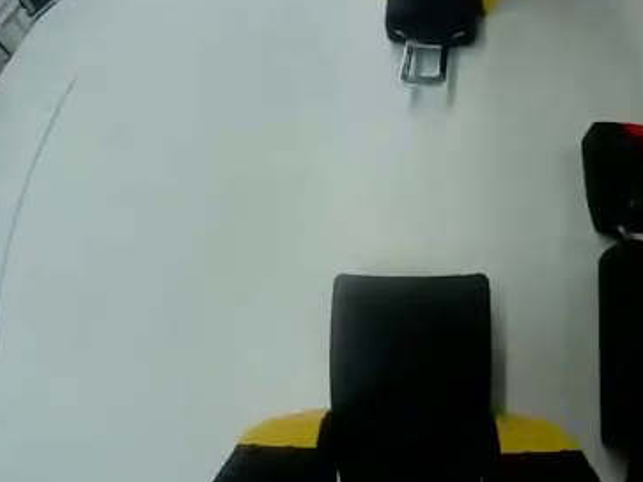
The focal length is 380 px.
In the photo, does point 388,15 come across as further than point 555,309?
Yes

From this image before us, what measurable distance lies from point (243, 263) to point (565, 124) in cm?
15.6

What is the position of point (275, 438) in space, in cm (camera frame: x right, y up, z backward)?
(-1.4, -5.1, -8.9)

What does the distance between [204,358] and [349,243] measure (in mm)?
79

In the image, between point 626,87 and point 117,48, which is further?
point 117,48

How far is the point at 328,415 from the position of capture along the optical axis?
0.326ft

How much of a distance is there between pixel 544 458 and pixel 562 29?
0.213 meters

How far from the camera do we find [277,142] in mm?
176

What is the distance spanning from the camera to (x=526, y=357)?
11.3 centimetres

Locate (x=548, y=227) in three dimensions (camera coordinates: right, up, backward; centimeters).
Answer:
(8.6, 0.5, -12.5)

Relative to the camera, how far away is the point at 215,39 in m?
0.231

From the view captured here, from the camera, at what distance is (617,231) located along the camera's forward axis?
10.7 cm

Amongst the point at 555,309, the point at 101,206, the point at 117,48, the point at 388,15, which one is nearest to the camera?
the point at 555,309

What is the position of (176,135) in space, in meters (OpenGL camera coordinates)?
(-0.087, 0.059, -0.203)

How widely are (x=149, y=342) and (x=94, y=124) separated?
183mm

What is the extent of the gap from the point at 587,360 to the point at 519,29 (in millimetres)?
174

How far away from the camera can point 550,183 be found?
5.14 inches

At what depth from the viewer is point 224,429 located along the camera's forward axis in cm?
13.7

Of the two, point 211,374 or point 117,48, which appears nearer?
point 211,374

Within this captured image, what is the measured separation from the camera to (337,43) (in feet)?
0.630

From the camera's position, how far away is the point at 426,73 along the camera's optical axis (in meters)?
0.166

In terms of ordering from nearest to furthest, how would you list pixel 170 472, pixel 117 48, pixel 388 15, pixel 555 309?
pixel 555 309
pixel 170 472
pixel 388 15
pixel 117 48

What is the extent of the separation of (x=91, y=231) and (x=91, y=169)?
0.051 meters
